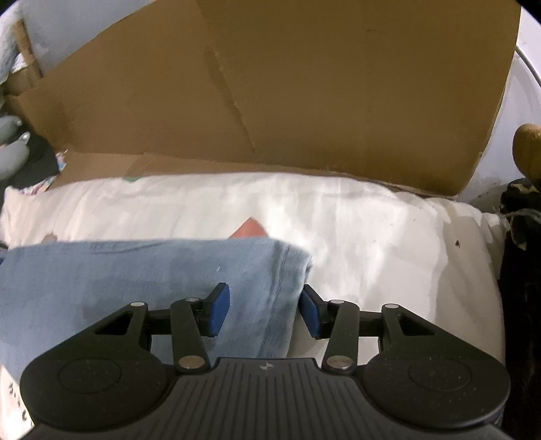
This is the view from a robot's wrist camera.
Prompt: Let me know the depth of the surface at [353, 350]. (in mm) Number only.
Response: 60

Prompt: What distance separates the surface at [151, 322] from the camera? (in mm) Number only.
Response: 83

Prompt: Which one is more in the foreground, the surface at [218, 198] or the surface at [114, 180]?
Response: surface at [218, 198]

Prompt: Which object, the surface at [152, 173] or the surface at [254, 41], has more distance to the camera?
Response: surface at [152, 173]

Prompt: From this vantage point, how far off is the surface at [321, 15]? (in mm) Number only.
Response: 125

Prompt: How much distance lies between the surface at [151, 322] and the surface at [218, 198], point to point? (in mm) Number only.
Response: 161

